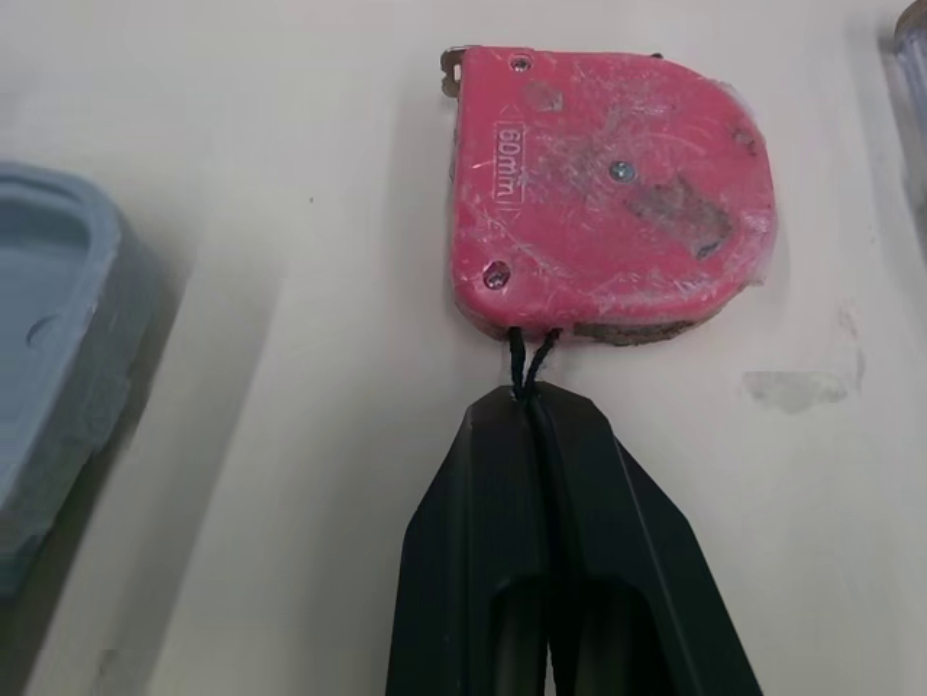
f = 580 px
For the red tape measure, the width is 0.061 metres.
